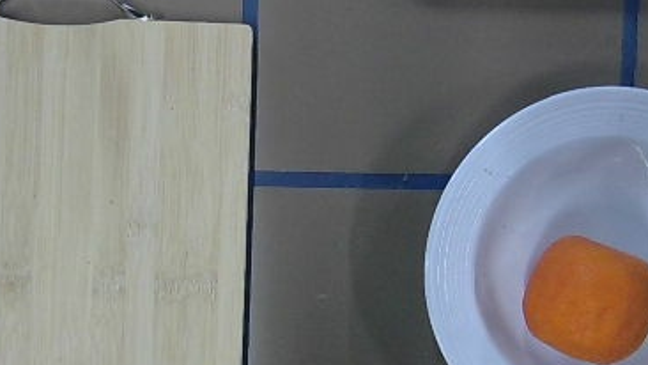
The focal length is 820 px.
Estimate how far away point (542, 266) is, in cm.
49.2
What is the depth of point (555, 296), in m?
0.471
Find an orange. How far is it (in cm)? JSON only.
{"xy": [592, 293], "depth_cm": 45.7}
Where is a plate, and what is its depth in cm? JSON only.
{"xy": [632, 169], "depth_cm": 50.7}
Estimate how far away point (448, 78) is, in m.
0.520
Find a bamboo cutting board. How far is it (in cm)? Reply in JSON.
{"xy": [50, 181], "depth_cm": 50.7}
